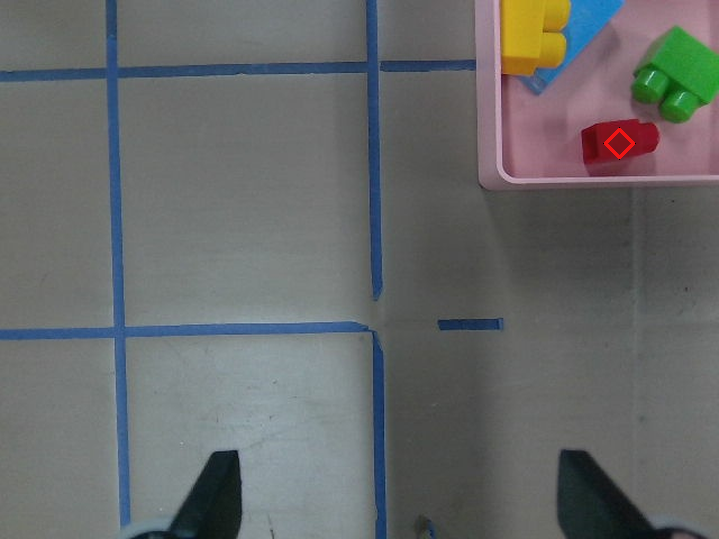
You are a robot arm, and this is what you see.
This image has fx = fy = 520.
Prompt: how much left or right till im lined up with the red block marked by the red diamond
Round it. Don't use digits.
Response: Eight inches right.

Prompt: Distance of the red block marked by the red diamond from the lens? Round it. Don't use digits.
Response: Seventeen inches.

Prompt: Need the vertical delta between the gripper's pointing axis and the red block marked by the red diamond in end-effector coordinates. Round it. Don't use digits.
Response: Five inches up.

